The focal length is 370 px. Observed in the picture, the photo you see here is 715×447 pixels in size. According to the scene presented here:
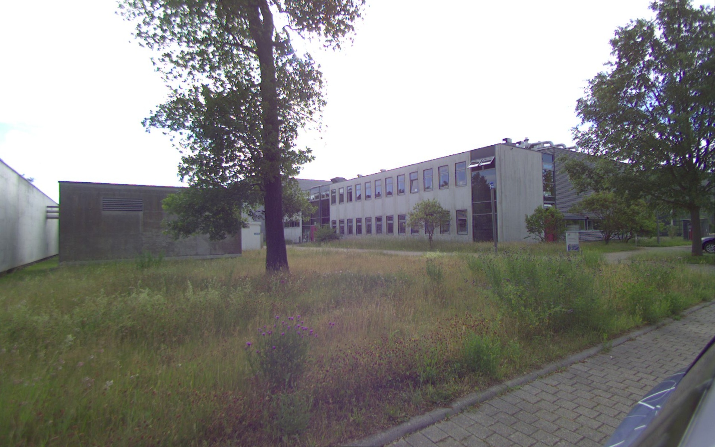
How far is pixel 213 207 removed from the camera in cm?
1233

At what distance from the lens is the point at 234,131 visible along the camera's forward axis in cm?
931

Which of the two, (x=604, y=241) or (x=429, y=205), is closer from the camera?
(x=604, y=241)

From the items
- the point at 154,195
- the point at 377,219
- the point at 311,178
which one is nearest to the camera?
the point at 154,195

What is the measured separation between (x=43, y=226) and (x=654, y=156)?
37.3 metres

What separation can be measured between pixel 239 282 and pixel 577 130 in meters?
19.0

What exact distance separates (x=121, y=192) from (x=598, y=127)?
74.5 ft

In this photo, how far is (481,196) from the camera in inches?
1240

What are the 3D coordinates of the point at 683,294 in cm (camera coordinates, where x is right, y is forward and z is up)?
(609, 680, -133)

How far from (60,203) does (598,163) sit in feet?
79.2

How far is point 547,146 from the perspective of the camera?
33.5 meters

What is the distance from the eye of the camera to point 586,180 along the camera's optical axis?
757 inches

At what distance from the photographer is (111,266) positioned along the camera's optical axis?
1446 cm

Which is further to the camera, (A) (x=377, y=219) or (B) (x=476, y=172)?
(A) (x=377, y=219)

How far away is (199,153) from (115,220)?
457 inches

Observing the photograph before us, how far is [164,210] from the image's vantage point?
1199 centimetres

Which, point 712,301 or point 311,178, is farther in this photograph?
point 311,178

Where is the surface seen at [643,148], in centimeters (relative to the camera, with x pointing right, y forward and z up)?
(1290, 1641, 305)

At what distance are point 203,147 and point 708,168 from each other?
772 inches

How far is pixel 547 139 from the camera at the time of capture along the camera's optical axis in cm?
3522

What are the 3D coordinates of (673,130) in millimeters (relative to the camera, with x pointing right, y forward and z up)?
(12592, 14530, 3371)

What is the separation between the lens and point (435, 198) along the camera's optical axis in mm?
34062

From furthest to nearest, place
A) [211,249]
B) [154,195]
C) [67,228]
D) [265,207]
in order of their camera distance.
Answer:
[211,249], [154,195], [67,228], [265,207]
